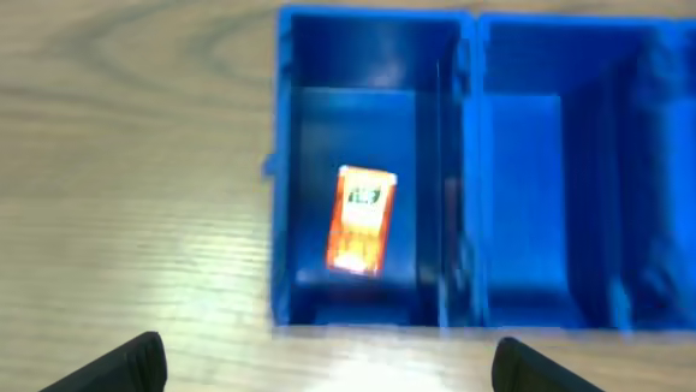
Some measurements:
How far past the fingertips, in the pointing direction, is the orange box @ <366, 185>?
131 millimetres.
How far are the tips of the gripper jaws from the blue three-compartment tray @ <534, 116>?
250 millimetres.
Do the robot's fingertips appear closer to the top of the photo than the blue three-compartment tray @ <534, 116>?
Nope.
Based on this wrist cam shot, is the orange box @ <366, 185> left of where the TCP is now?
Nope.
